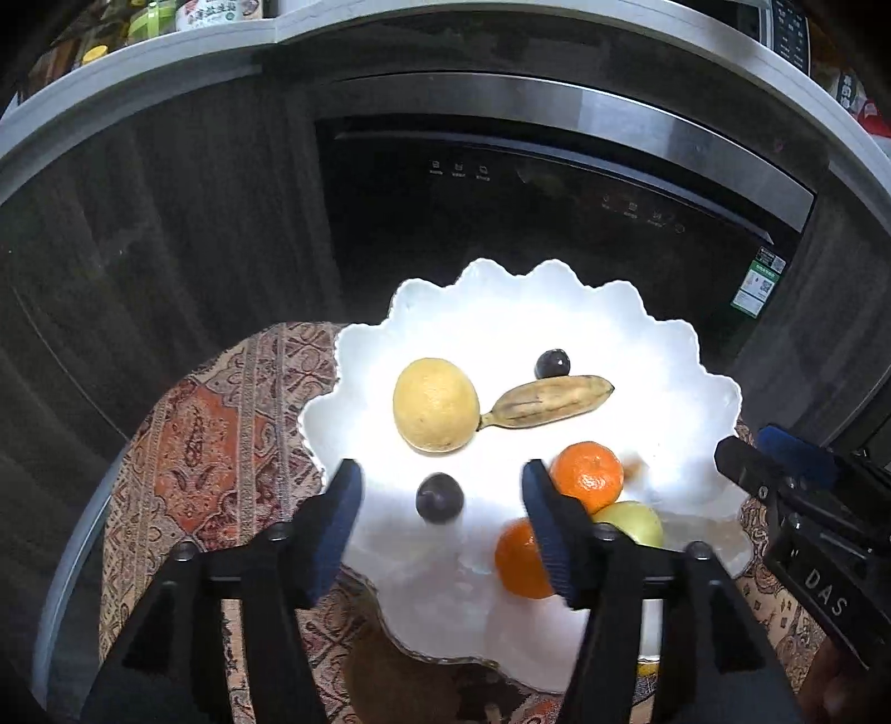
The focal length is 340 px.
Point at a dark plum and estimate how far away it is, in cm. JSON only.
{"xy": [439, 497], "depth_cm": 18.5}
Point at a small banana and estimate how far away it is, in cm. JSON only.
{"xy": [549, 401], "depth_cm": 22.3}
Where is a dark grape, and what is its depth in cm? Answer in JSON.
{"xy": [552, 364], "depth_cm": 24.7}
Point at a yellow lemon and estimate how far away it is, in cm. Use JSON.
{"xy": [436, 403], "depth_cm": 19.3}
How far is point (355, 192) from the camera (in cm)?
39.7
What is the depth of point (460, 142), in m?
0.301
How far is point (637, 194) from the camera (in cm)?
26.5
